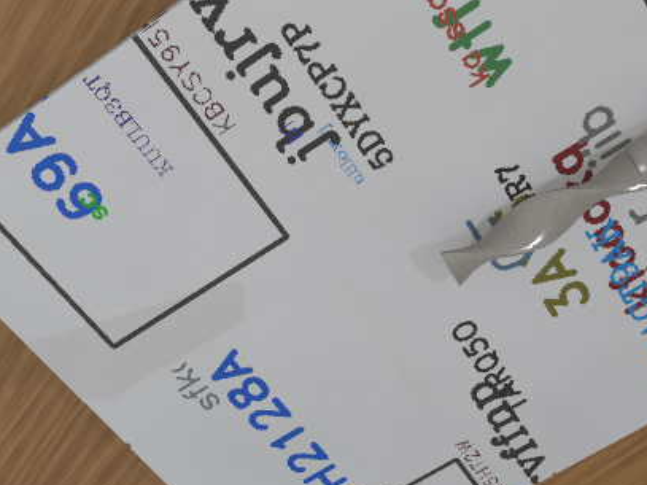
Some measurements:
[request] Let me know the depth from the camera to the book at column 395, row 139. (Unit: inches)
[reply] 7.1 in.
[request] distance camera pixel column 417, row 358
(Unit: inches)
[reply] 8.0 in.
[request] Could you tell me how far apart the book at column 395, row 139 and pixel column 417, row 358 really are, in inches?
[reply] 2.3 in.
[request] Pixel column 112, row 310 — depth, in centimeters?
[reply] 19.4 cm.
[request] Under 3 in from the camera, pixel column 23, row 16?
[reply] No.
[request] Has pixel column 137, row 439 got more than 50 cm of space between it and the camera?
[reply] No.
